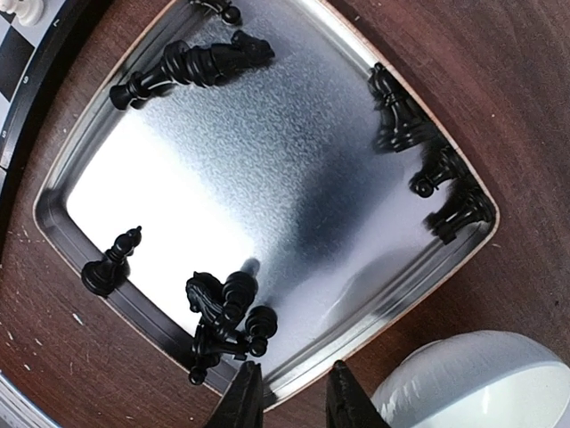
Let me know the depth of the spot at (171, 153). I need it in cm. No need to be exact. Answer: approx. 12 centimetres
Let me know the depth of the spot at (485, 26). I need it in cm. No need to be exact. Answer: approx. 11 centimetres
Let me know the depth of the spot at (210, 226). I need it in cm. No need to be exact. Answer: approx. 13 centimetres
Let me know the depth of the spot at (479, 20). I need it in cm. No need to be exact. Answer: approx. 11 centimetres
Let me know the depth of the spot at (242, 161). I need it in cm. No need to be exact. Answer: approx. 12 centimetres
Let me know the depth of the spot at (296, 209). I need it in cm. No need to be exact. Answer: approx. 13 centimetres
